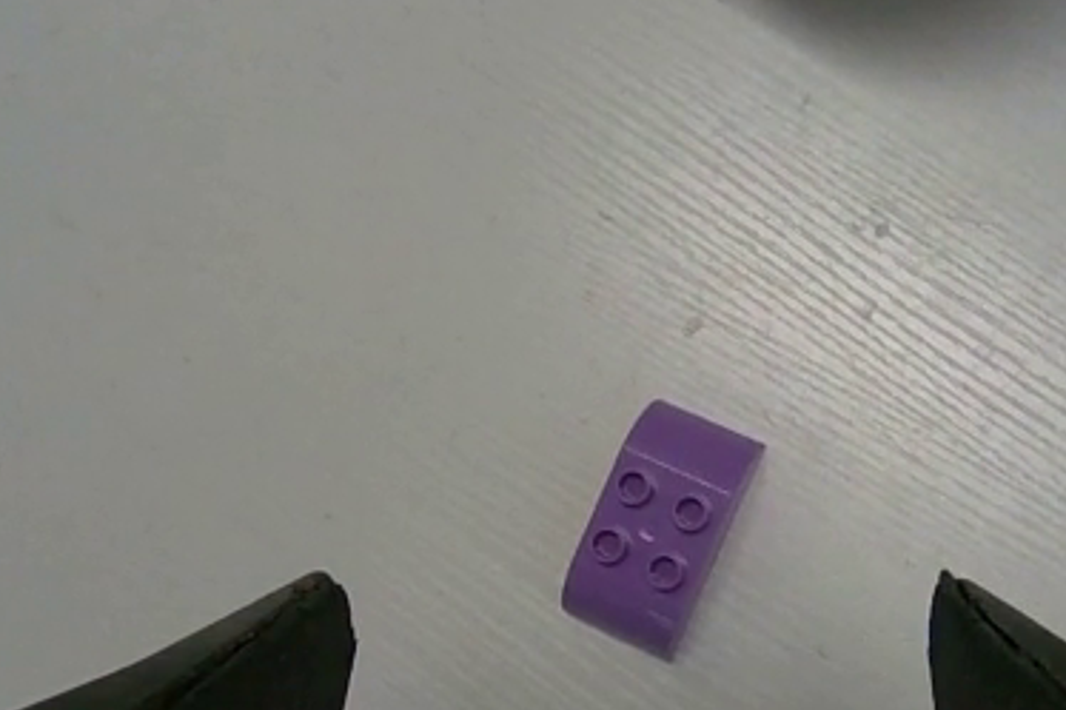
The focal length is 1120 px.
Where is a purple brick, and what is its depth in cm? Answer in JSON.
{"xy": [679, 474], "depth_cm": 28.3}
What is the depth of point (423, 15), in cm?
32.3
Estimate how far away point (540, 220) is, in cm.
31.4
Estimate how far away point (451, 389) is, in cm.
31.5
